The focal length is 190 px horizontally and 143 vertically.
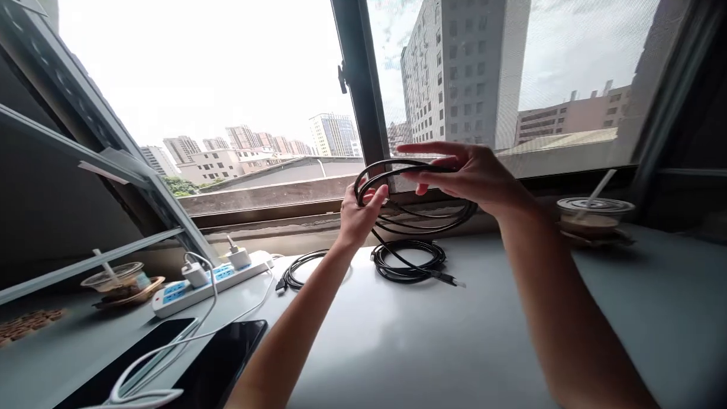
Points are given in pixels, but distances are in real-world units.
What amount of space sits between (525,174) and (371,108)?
4.310 feet

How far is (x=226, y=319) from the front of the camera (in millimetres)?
354

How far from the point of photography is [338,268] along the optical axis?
0.22 m

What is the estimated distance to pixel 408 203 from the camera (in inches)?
21.74

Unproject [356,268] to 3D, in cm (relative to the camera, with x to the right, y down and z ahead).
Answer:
(-1.6, 20.1, 43.8)

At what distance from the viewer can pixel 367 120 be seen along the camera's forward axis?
1.467 feet

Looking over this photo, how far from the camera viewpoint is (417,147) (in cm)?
19.5

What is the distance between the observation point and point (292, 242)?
1.861ft

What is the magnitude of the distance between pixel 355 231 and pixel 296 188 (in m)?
0.41

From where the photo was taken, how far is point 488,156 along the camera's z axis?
16.8 cm

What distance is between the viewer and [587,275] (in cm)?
37.3

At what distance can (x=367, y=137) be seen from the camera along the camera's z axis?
0.46 meters

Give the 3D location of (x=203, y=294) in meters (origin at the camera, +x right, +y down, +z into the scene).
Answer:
(-0.335, 0.250, 0.387)

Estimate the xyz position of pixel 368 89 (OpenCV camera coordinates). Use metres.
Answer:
(0.012, -0.347, 0.431)
